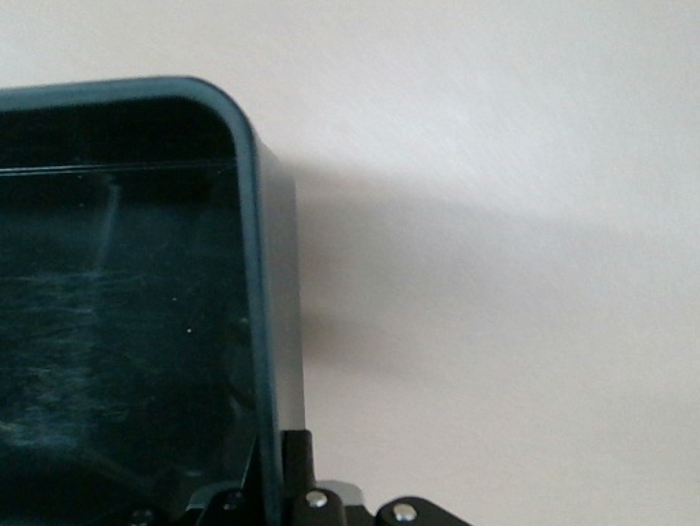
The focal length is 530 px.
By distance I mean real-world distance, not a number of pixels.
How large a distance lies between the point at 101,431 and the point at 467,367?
0.613 feet

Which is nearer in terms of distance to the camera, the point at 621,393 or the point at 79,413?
the point at 79,413

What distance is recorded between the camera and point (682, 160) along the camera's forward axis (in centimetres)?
27.0

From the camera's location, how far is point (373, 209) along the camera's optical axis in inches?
10.88

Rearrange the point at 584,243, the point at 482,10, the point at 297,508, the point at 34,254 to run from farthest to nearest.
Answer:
the point at 584,243 → the point at 482,10 → the point at 34,254 → the point at 297,508

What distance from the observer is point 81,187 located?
8.15 inches

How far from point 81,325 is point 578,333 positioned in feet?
0.808

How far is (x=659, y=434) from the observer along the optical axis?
29.7 cm

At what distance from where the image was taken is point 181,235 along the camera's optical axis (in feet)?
0.695

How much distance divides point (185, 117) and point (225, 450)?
16.0 cm

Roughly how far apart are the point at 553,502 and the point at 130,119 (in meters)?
0.305

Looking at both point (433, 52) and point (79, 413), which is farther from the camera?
point (433, 52)

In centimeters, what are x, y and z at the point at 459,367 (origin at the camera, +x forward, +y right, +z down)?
(29.2, 6.0, 5.7)

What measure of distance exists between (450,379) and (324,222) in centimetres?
11.0

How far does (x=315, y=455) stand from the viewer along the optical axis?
0.997 ft

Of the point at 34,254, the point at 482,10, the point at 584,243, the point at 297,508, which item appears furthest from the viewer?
the point at 584,243

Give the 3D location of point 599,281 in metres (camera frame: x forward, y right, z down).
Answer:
(0.282, 0.130, 0.010)

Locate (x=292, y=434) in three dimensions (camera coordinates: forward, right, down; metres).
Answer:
(0.154, -0.017, 0.050)

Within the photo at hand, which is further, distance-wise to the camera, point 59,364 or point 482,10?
point 482,10

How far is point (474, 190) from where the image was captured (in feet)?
0.899

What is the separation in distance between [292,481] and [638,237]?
23.0 centimetres

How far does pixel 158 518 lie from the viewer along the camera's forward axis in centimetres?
10.8

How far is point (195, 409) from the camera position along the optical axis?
8.77 inches
